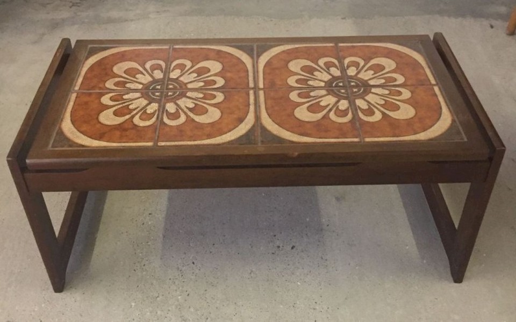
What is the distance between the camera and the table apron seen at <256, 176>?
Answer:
167.2 cm
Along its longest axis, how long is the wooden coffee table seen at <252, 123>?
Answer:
94.4 cm
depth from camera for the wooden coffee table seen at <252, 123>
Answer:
172.2 cm
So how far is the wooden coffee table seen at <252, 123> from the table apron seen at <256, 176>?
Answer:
11.6 cm
